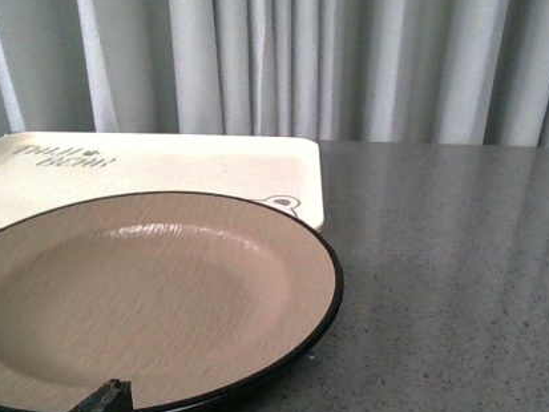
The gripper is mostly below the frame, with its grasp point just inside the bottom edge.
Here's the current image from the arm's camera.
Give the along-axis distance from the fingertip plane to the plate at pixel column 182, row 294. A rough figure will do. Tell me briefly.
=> About 20 cm, forward only.
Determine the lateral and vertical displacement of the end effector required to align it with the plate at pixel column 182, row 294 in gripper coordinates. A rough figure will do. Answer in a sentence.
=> It's 7 cm left and 10 cm down.
